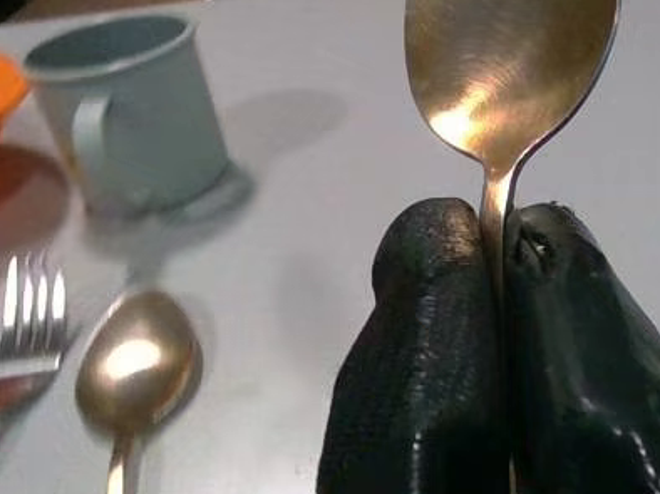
(1) When you look at this picture and think about how far things are from the camera, which would you say is nearer, the gold metal spoon at pixel 511,0 or the grey mug at pixel 128,108?
Solution: The gold metal spoon
(2) How wide does the grey mug at pixel 128,108 measure?
Solution: Roughly 7.1 cm
(3) From the silver fork at pixel 4,352, how far is the grey mug at pixel 128,108?
Solution: Roughly 11.1 cm
